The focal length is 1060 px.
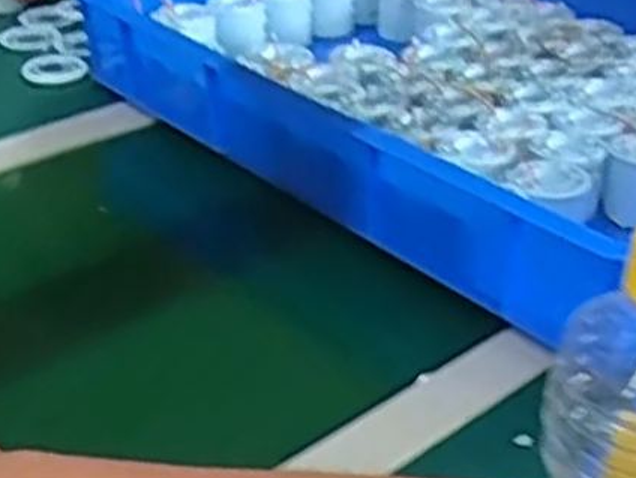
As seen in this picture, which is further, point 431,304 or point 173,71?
point 173,71

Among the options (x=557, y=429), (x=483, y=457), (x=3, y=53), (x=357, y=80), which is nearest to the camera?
(x=557, y=429)

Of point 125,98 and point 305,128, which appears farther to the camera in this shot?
point 125,98

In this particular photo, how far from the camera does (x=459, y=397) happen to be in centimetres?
61.4

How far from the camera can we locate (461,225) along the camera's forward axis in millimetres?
645

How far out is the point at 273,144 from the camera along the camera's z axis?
77.4 cm

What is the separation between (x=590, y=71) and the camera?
0.86 m

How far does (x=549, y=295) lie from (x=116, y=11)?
455mm

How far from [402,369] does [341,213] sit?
0.12 metres

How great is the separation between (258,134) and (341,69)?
0.370 ft

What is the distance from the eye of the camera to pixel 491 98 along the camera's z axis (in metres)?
0.83

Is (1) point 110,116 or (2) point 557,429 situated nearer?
(2) point 557,429

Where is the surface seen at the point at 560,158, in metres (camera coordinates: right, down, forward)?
(0.167, -0.056, 0.721)

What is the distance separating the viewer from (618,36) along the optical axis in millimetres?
927

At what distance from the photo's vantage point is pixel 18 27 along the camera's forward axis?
1.08 metres

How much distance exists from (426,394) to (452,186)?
12.6 centimetres

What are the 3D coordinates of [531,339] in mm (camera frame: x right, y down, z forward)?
(127, 60, 624)

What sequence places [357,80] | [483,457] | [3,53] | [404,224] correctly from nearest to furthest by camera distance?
[483,457], [404,224], [357,80], [3,53]

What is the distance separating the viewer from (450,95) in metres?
0.80

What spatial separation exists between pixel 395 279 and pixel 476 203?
12.2 cm

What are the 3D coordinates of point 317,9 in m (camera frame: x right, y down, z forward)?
(0.000, -0.227, 1.058)

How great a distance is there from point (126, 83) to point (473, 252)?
0.39 metres

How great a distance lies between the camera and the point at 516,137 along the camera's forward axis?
2.458ft
